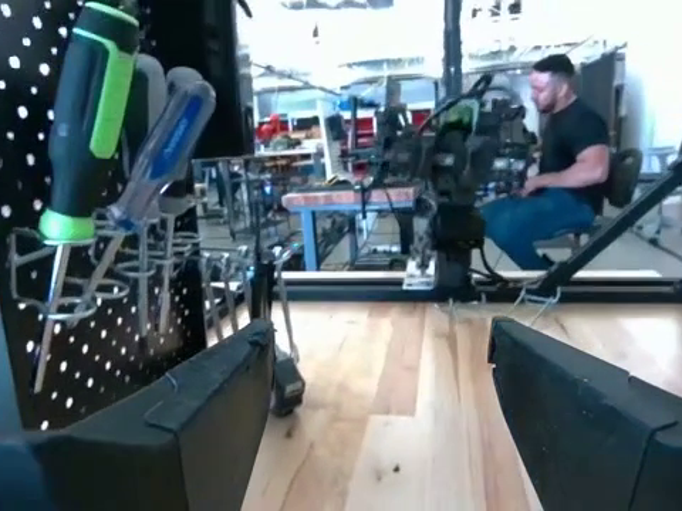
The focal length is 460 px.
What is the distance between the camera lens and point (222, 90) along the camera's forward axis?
0.403 metres

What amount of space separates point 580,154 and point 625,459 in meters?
2.576

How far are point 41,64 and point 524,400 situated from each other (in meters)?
0.294

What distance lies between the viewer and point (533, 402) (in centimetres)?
8.6

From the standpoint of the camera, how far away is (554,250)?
253.8 centimetres

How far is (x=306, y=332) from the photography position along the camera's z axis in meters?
0.657

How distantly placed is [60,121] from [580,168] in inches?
98.47

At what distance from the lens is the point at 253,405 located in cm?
8.7

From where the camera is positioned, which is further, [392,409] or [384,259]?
[384,259]

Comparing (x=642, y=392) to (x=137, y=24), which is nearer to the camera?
(x=642, y=392)

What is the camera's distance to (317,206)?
2.043 metres

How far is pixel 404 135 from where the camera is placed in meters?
0.586

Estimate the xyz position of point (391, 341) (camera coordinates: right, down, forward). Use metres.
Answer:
(0.067, 0.114, 0.609)

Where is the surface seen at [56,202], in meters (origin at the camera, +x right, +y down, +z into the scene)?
(-0.135, -0.025, 0.218)

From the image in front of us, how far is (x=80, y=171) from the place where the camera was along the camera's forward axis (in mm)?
214

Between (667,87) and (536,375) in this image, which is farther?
(667,87)

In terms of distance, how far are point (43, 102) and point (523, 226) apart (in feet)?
7.896
